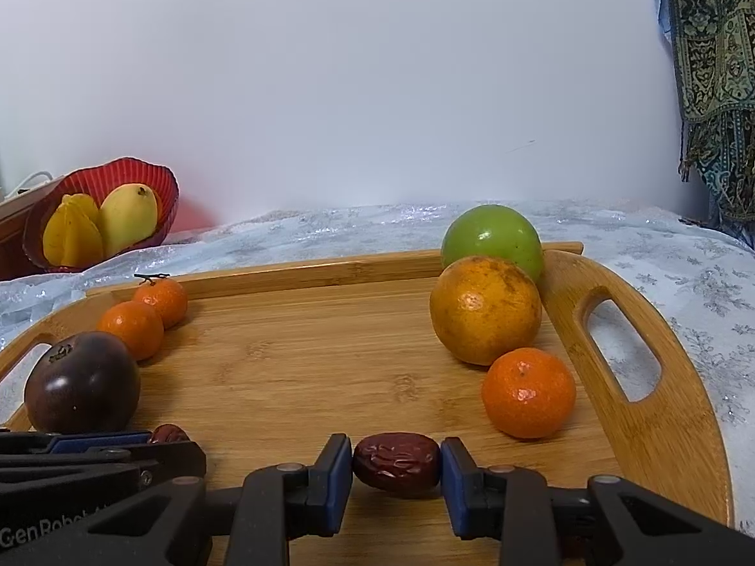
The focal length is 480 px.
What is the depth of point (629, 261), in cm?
35.1
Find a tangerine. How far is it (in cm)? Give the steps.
Position in the image: (529, 394)
Endpoints: (508, 434), (548, 353)
Span in the image = sqrt((548 - 508)^2 + (434 - 353)^2) = 90 px
Real span: about 3.4 cm
Distance = focal length * real span / span in the image = 480 * 3.4 / 90 = 18.1 cm
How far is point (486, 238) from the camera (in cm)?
24.6
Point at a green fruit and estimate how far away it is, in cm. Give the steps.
Position in the image: (490, 228)
Endpoints: (446, 232), (541, 246)
Span in the image = sqrt((541 - 446)^2 + (246 - 232)^2) = 96 px
Real span: about 5.3 cm
Distance = focal length * real span / span in the image = 480 * 5.3 / 96 = 26.5 cm
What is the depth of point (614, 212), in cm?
49.9
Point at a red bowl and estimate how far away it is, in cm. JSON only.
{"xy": [104, 179], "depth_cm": 56.1}
